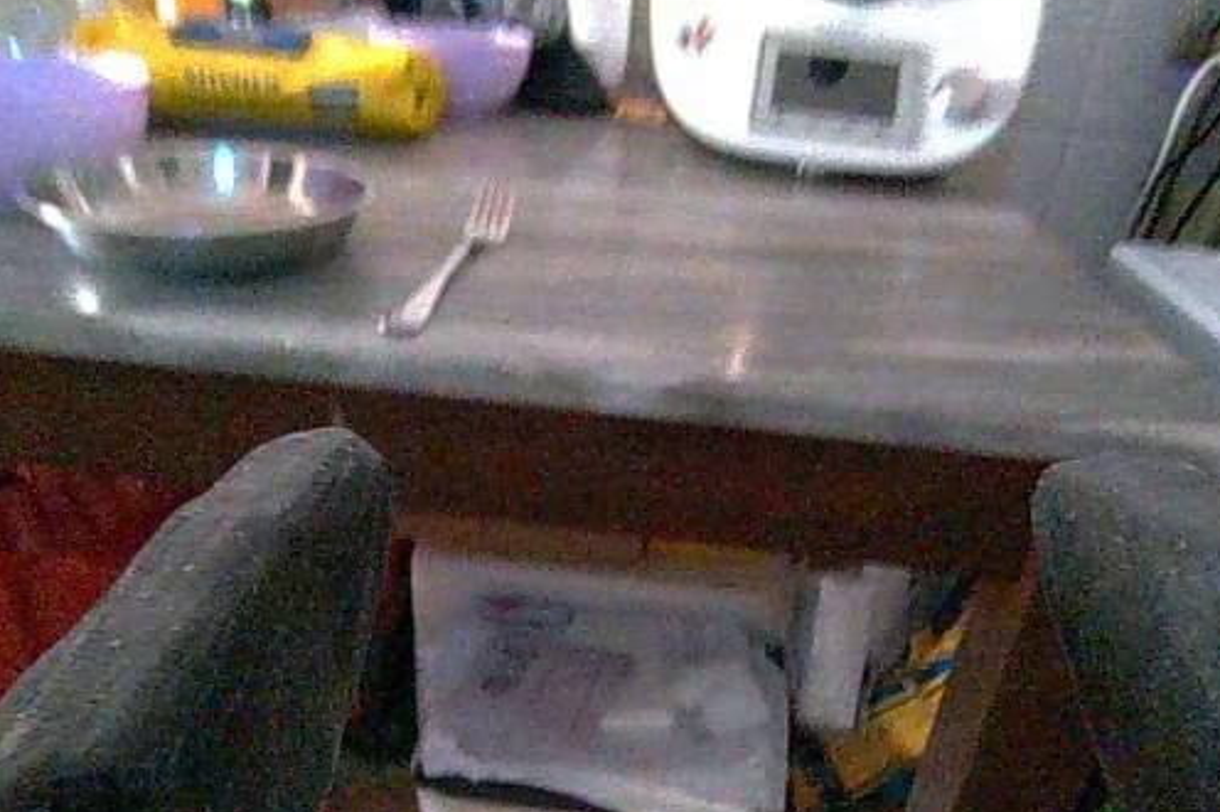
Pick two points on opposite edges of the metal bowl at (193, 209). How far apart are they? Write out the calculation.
Actual size ~ 14.6 cm
Edge pixels: (25, 209), (360, 209)
Size in the image = 360 - 25 = 335 px
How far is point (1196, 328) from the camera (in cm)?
56.0
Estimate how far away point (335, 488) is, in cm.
8.7
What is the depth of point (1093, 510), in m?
0.090
